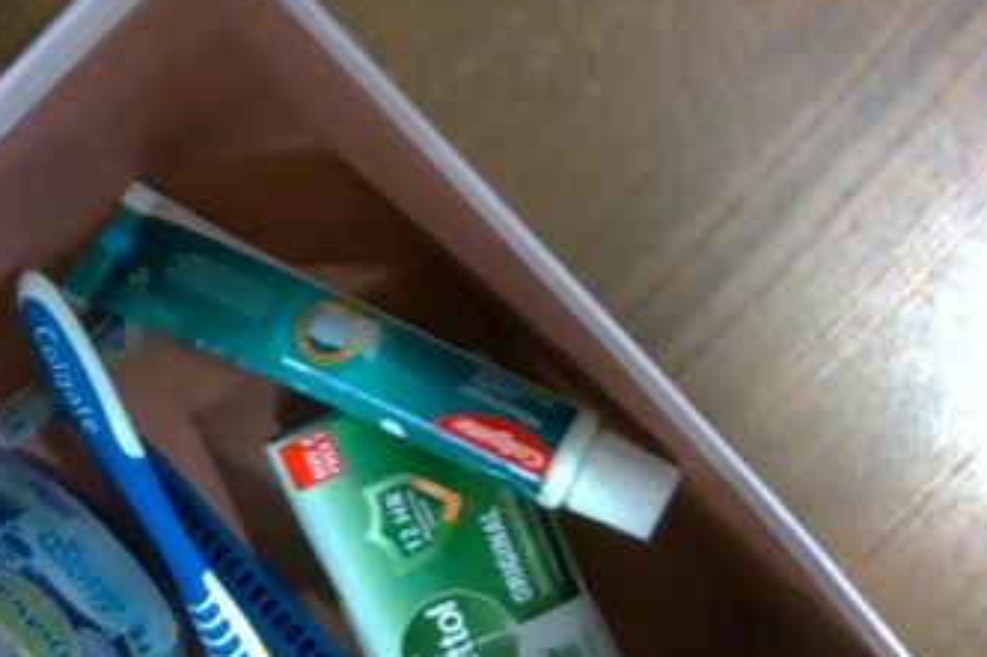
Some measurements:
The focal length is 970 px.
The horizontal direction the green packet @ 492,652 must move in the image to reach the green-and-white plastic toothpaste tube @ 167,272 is left.
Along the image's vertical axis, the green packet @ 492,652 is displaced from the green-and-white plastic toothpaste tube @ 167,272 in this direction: down.
